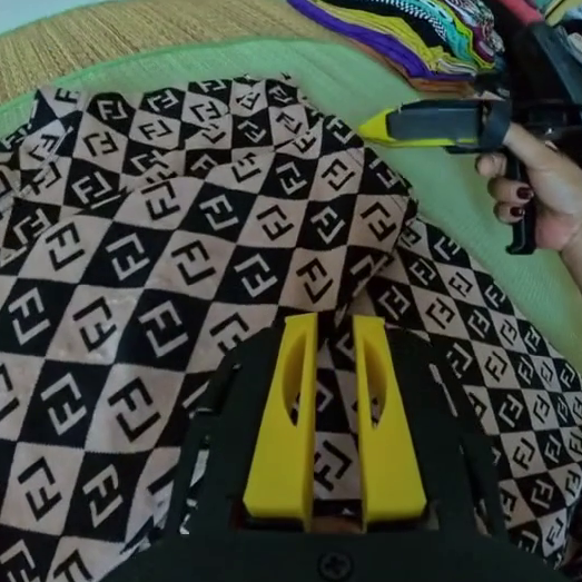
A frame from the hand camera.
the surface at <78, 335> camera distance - 17.3 centimeters
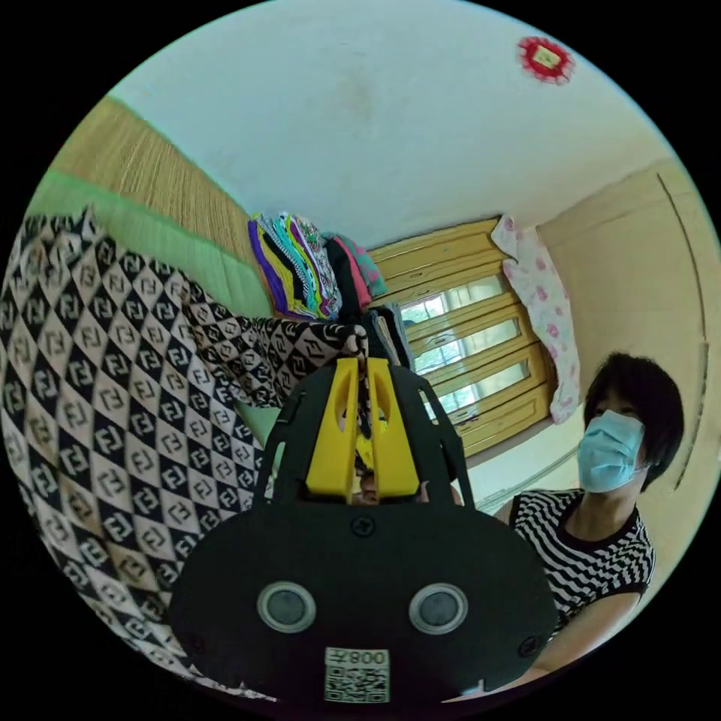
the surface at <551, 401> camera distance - 173.2 centimeters
